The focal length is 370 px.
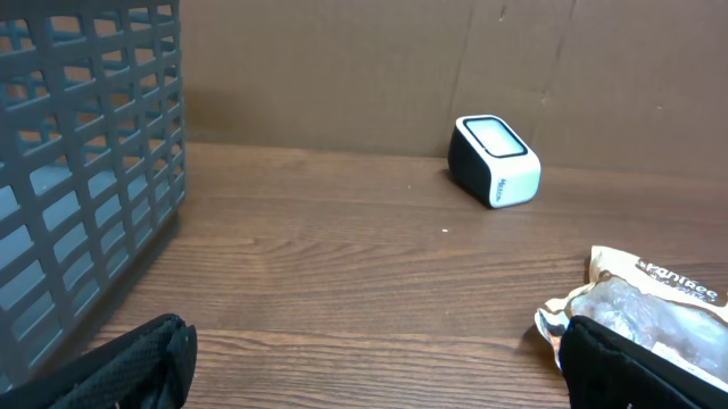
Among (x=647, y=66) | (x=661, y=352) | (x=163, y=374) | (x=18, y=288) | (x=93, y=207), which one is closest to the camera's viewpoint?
(x=163, y=374)

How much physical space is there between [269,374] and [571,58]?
0.59 meters

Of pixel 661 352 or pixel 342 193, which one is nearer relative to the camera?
pixel 661 352

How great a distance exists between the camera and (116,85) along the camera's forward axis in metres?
0.24

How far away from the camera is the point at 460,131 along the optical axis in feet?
1.66

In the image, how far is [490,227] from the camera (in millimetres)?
455

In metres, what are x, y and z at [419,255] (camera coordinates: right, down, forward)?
(0.057, 0.053, 0.396)

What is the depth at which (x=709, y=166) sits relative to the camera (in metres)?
0.64

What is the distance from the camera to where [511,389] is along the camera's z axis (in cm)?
26.9

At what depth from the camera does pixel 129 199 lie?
27.2 cm

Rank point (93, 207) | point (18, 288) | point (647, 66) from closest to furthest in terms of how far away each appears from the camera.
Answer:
point (18, 288)
point (93, 207)
point (647, 66)

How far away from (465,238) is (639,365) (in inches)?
14.54

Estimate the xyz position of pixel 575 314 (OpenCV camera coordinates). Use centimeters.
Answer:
(17.4, 9.0, 30.5)

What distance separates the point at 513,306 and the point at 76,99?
36.3 centimetres

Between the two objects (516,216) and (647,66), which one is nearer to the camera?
(516,216)

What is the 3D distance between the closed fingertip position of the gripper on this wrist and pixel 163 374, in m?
0.05

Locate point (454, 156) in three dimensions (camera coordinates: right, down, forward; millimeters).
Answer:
(129, -72, 537)

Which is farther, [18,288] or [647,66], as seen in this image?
[647,66]

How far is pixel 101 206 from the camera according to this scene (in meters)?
0.26

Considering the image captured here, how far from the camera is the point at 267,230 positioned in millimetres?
413

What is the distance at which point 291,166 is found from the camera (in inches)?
21.90

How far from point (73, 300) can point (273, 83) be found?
423 millimetres

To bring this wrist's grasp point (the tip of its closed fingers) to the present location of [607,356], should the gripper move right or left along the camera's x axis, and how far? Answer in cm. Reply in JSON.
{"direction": "right", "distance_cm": 5.1}

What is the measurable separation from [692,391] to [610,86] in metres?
0.65

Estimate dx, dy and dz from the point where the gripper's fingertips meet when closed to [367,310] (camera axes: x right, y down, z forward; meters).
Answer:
(0.003, 0.058, 0.228)

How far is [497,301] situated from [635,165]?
486mm

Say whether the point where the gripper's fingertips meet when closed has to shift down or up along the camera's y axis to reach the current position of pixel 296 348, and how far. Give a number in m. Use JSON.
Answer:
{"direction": "down", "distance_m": 0.076}
